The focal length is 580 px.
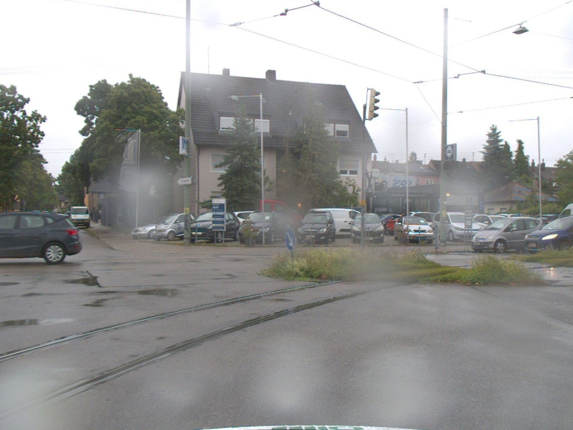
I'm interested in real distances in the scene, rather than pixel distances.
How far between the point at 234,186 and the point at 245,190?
82cm

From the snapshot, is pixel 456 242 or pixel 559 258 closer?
pixel 559 258

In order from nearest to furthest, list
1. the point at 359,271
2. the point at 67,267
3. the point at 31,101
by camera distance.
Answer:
the point at 359,271
the point at 67,267
the point at 31,101

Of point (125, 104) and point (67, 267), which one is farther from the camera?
point (125, 104)

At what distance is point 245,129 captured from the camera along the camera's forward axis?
4280 cm

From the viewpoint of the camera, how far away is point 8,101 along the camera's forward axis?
4470 cm

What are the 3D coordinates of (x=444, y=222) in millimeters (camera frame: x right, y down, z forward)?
(8237, 366, 30195)

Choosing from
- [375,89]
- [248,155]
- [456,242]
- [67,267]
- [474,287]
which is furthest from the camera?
[248,155]

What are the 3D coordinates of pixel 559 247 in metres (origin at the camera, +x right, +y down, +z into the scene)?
(10.08, 1.12, 21.33)

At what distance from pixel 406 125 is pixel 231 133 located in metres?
16.3

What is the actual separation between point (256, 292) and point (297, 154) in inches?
1533

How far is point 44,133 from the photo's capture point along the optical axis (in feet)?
156

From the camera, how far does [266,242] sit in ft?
97.3

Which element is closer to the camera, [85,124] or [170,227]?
[170,227]

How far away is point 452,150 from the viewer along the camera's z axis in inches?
1163

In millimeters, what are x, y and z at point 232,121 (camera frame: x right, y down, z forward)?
(-4482, -7420, 48122)

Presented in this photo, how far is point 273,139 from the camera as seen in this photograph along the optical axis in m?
48.8

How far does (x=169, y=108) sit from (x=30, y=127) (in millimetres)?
11561

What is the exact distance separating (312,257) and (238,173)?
28.4 meters

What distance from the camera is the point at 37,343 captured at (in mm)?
6794

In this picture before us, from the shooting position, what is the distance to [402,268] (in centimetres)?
1518

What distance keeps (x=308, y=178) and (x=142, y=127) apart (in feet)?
44.3

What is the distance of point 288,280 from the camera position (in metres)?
14.2
